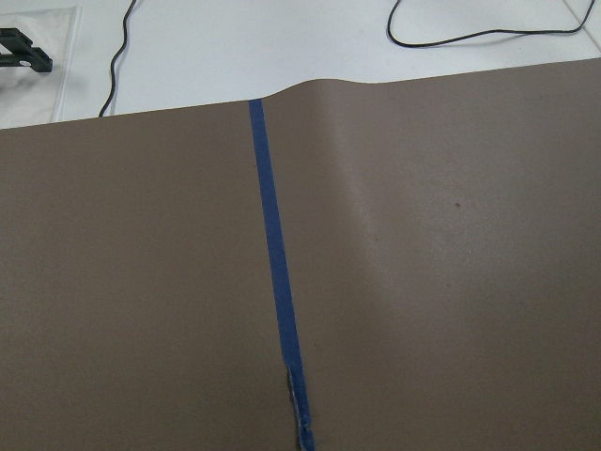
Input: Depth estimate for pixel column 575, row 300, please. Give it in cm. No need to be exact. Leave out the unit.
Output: 25
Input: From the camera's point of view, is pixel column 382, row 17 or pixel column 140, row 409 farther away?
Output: pixel column 382, row 17
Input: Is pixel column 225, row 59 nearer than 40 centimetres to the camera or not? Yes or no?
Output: no
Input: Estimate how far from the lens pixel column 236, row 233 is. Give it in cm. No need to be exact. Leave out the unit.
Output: 28
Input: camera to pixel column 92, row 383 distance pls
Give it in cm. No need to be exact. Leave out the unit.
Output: 24
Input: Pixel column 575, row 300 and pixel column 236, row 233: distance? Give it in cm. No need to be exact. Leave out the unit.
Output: 21
